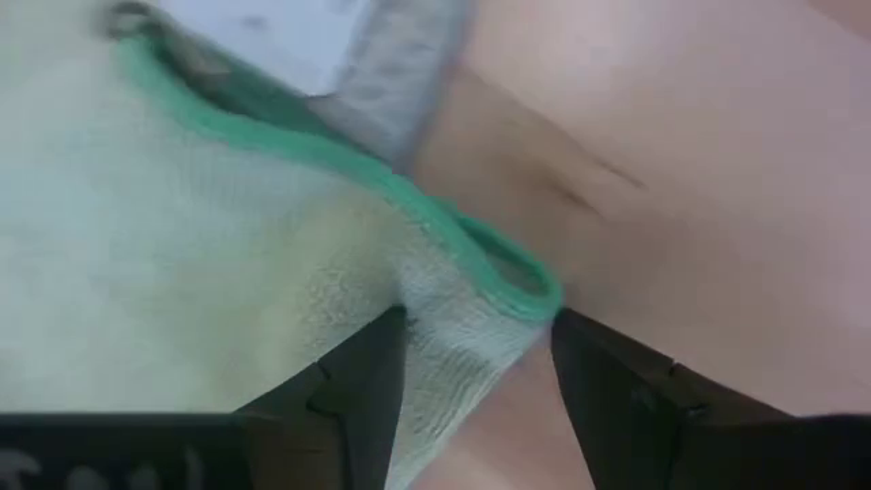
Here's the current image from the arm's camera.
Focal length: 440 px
> Should the gripper translate right or left in the image frame to decrease separation from the small white tag @ <291, 36>?
Left
> From the light green microfiber towel @ <212, 238> to the small white tag @ <291, 36>: what is the 3D move in camera-relative left/right, up/down and forward/back? Answer in mm. A rough figure will do.
Right: 28 millimetres, up: 48 millimetres, back: 19 millimetres
